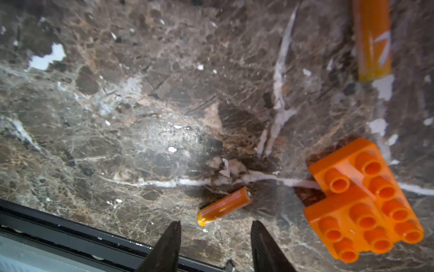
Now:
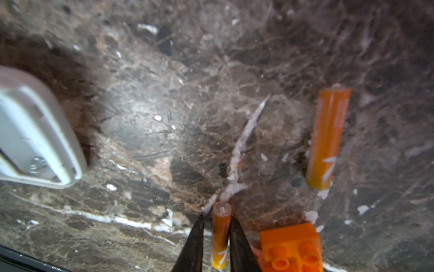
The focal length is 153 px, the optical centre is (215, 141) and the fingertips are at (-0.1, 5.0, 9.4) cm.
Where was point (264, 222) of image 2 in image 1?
[323, 148]
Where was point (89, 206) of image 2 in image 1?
[157, 173]
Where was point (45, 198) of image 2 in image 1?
[124, 175]
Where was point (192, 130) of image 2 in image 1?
[232, 68]
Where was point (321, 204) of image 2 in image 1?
[386, 107]
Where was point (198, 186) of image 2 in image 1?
[247, 125]
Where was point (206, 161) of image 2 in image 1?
[250, 96]
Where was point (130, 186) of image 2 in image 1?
[187, 144]
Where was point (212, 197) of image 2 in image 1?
[263, 133]
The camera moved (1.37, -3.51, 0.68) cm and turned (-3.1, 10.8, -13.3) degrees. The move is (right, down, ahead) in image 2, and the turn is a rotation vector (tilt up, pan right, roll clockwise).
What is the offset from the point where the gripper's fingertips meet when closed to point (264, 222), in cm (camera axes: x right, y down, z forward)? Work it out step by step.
Match in image 1: (323, 148)
Lens distortion: small, but non-square pixels can throw off triangulation
Depth by eye ≈ 9.3 cm
Right of the camera ≈ 3.0 cm
Down from the camera ≈ 4.7 cm
Offset = (right, down, depth) - fingertips = (3.0, 4.7, 9.3) - (-0.1, 5.0, 9.4) = (3.1, -0.3, -0.1) cm
If I closed now, would that point be between the fingertips? maybe
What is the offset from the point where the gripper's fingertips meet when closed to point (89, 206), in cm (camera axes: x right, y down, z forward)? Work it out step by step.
Match in image 1: (157, 173)
Lens distortion: small
Corrected for the turn = (157, 173) rotated by (3.1, -10.8, 13.3) degrees = (116, 148)
Shift in y = 148 - 206 = -58 px
Pixels from centre = 148 - 141 = 7 px
Depth = (focal length · move down - pixels from centre · move ahead) / shift = (153 · (-3.51) - 7 · 0.68) / (-58) = (-537.03 - 4.76) / (-58) = -541.79 / (-58) = 9.3 cm
Right of the camera ≈ -7.7 cm
Down from the camera ≈ 3.7 cm
Offset = (right, down, depth) - fingertips = (-7.7, 3.7, 9.3) - (-0.1, 5.0, 9.4) = (-7.6, -1.3, -0.1) cm
If I closed now, would that point be between the fingertips? no
